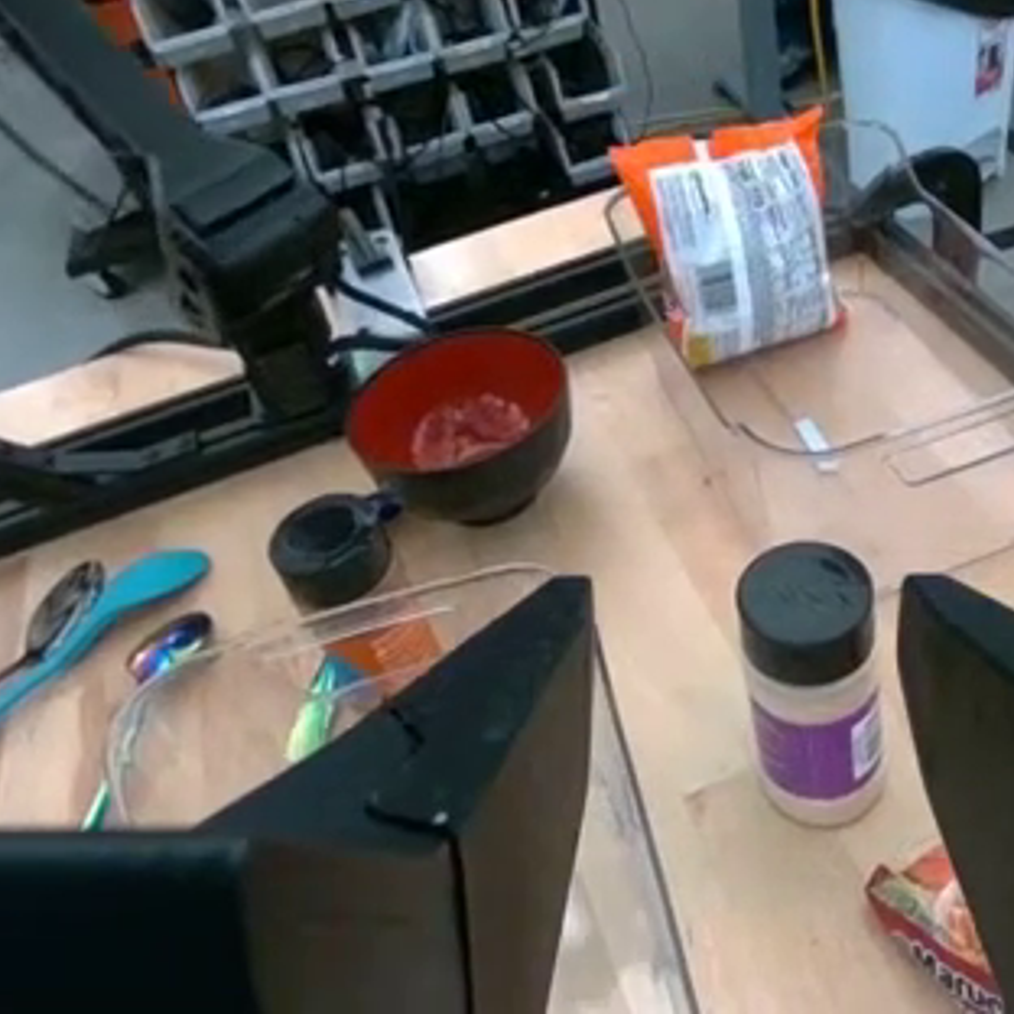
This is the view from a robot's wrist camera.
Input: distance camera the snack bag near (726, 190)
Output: 55.4 cm
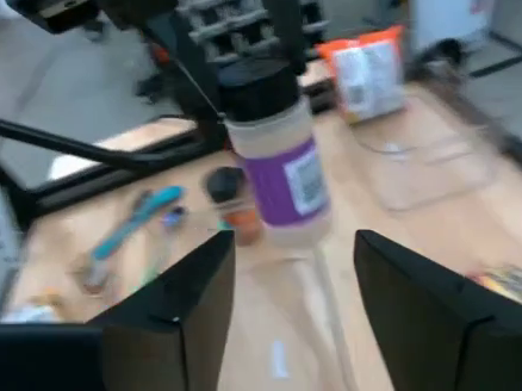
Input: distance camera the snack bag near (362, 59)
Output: 55.2 cm
